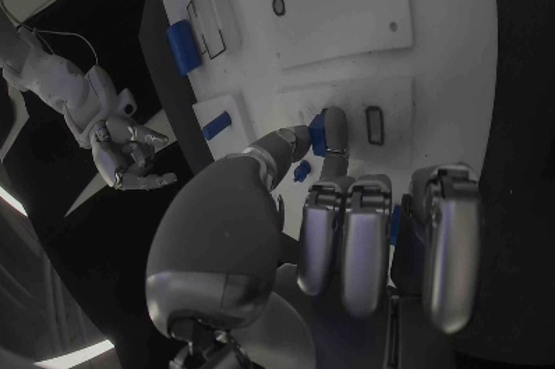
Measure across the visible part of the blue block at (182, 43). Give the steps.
Physical size ≈ 6.0 cm
Opposite edges: (176, 22), (191, 70)
Apparent size = sqrt((191 - 176)^2 + (70 - 22)^2) = 50 px
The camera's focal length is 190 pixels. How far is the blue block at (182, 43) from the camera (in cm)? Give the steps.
Depth = focal length * physical size / apparent size = 190 * 6.0 / 50 = 22.8 cm
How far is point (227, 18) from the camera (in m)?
0.16
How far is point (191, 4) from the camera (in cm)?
18.0
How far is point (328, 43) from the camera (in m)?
0.12
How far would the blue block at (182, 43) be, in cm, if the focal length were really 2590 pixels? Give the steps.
Depth = focal length * physical size / apparent size = 2590 * 6.0 / 50 = 310.8 cm
